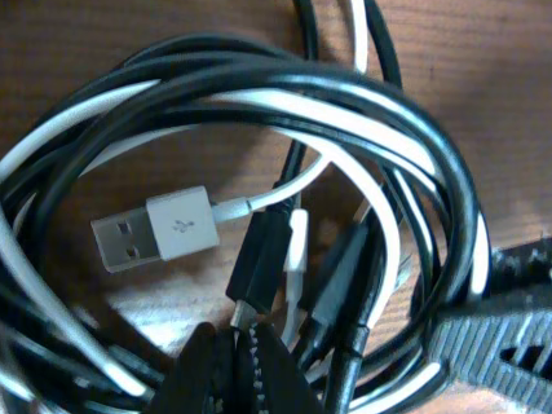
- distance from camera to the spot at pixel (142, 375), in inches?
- 4.1 inches
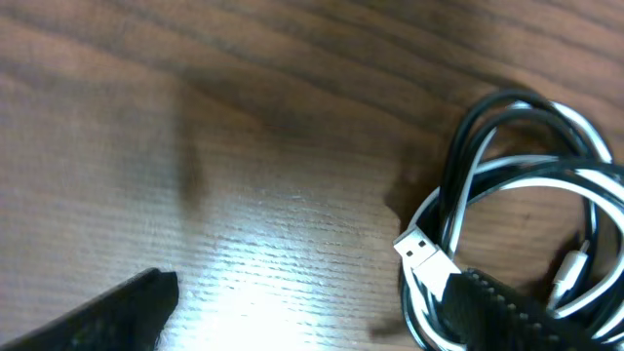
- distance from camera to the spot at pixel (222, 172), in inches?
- 5.0 inches
